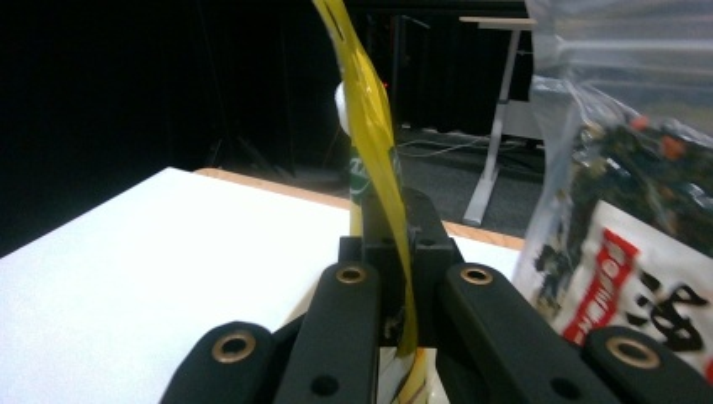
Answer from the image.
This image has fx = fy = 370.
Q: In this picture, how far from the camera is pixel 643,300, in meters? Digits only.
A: 0.10
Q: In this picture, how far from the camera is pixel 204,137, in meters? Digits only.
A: 1.45
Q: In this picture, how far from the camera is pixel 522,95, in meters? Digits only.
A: 1.52
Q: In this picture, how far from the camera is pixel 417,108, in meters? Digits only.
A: 2.11
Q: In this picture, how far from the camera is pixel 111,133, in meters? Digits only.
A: 1.11
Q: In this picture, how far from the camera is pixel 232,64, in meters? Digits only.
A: 1.36
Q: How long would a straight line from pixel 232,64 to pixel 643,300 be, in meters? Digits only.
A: 1.47
